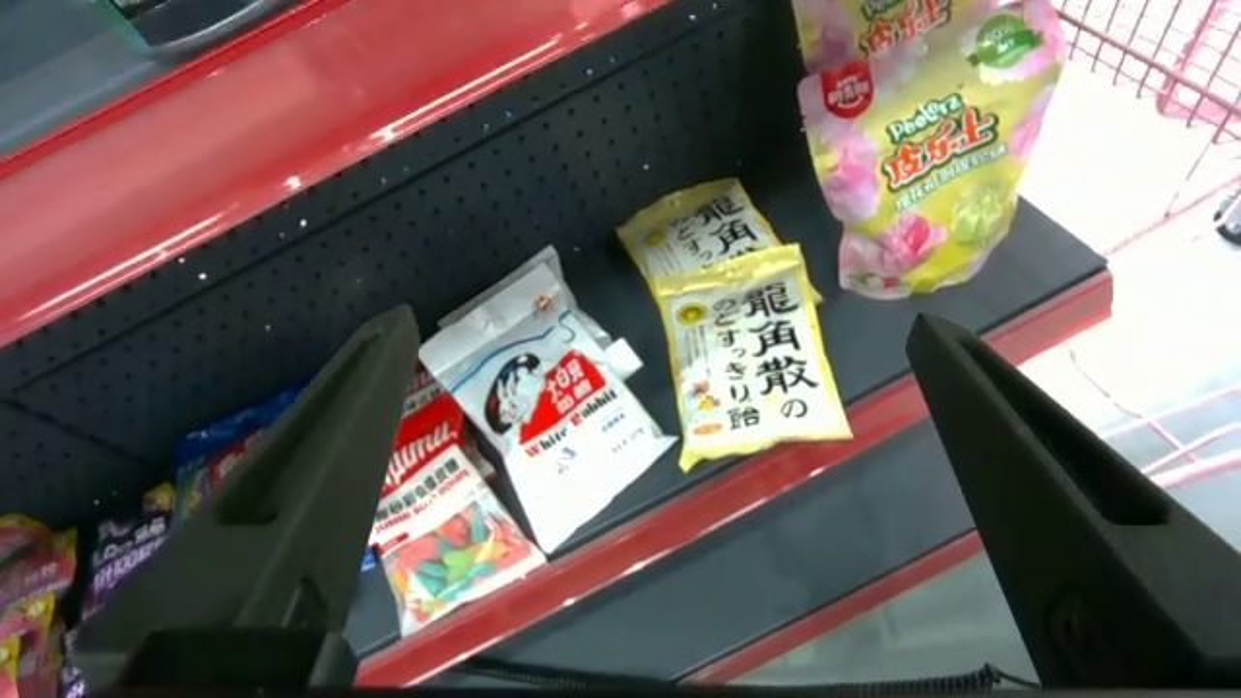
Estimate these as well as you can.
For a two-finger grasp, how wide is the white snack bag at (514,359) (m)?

0.114 metres or so.

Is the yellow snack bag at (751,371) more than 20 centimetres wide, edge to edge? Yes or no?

No

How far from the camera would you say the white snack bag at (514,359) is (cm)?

Approximately 55.6 centimetres.

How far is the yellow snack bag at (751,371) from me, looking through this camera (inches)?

It's about 20.4 inches away.

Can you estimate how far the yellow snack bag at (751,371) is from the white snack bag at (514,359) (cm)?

~20.1 centimetres

